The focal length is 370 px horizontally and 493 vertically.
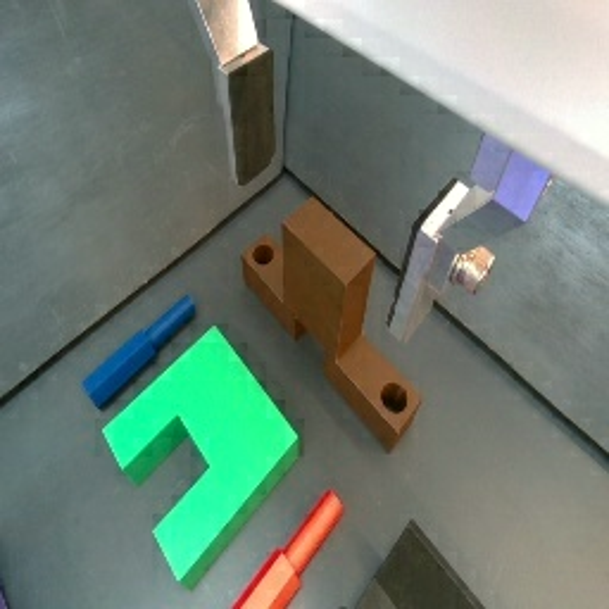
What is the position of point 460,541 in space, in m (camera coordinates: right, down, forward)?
(0.114, 0.123, 0.258)

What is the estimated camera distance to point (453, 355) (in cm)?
32.7

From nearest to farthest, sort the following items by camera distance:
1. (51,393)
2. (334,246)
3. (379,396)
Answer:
1. (334,246)
2. (379,396)
3. (51,393)

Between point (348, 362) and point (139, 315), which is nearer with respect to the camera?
point (348, 362)

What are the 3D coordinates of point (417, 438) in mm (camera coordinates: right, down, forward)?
(94, 78, 292)

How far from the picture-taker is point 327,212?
0.263 metres

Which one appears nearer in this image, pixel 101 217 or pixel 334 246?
pixel 334 246

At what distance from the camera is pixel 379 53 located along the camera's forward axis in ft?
0.240

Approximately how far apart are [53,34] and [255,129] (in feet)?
0.833

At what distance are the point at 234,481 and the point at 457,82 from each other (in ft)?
0.749

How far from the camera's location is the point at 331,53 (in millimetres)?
402

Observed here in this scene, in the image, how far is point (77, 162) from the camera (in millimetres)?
319

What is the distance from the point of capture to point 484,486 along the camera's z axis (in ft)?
0.902

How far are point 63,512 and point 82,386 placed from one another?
7.8 cm

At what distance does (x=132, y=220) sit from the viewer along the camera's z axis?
0.344 m

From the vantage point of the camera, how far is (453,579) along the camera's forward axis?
21.4cm

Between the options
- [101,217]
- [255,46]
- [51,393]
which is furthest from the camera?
[101,217]

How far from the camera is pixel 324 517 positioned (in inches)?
9.82

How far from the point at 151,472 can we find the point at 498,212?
0.878ft

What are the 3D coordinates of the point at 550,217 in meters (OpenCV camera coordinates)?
(0.205, -0.054, 0.298)

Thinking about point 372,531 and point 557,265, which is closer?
point 372,531

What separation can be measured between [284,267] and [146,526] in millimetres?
171

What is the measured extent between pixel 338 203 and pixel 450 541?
0.849ft
